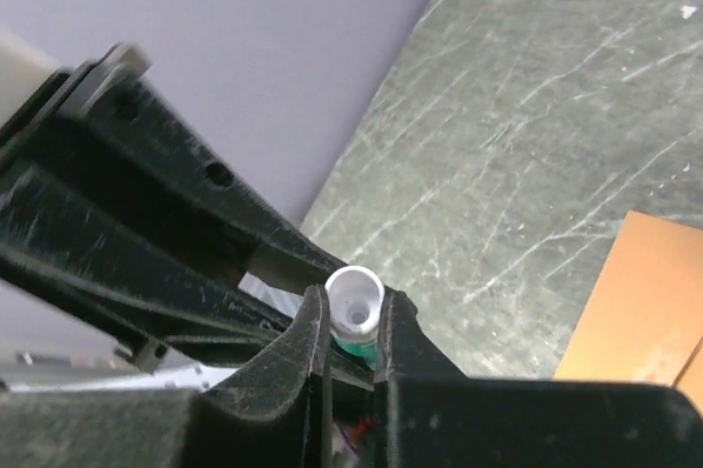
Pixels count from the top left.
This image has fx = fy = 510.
### Tell me whether the envelope at [697, 325] sits left of the fingers.
No.

### How much farther forward along the approach axis is the envelope at [697, 325] than the fingertips? Answer in cm. Reply in plain English.
Measured along the approach axis, the fingertips are short of the envelope at [697, 325] by 9.9 centimetres.

### How far away from the fingertips is the small white cap at [354, 287]? Answer in cm. Reply in plain English.
Distance from the claw tips to the small white cap at [354, 287] is estimated at 1.0 centimetres.

